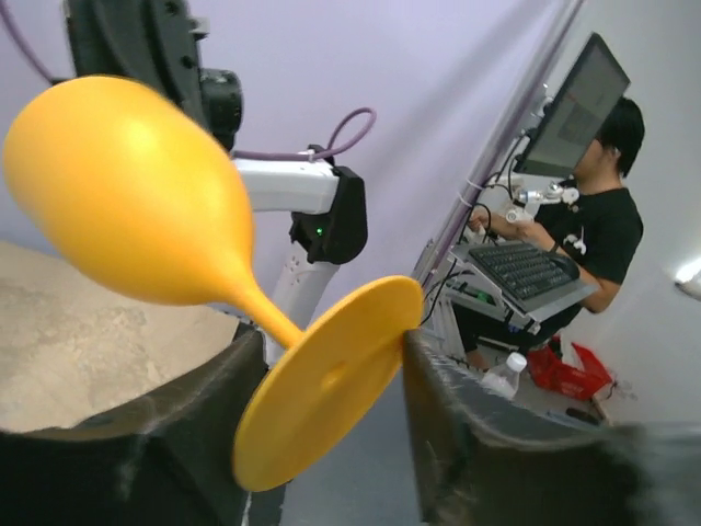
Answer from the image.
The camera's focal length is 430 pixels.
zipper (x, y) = no zipper visible
the tilted disc depth from viewpoint = 12.4 cm
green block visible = NO
